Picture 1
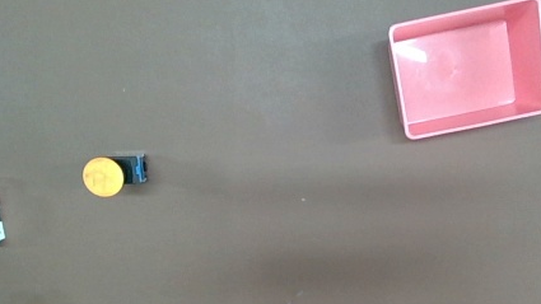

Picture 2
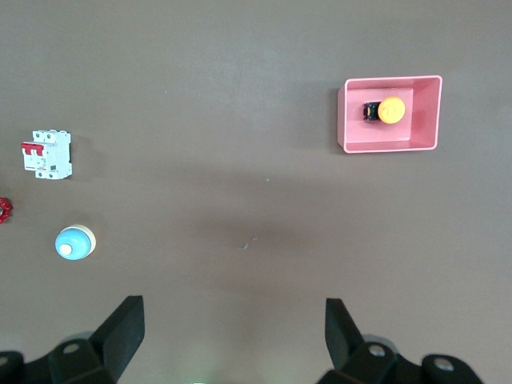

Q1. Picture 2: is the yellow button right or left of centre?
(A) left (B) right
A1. (B)

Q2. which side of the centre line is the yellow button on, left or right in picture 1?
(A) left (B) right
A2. (A)

